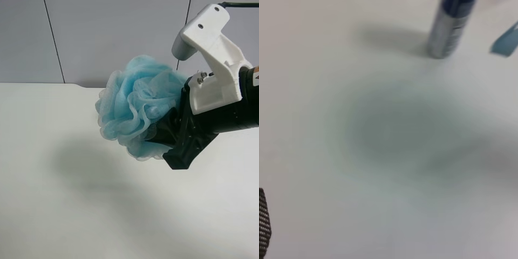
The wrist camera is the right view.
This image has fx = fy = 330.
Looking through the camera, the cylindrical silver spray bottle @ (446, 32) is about 49.5 cm away.
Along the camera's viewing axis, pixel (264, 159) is 46.0 cm out.
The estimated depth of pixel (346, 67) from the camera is 52.5 cm.
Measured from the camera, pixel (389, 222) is 44.8 cm away.
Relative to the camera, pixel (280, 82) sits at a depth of 50.4 cm.
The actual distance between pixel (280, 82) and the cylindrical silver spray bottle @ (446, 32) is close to 26.1 cm.
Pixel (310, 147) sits 47.3 cm from the camera.
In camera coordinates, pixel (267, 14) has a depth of 54.4 cm.
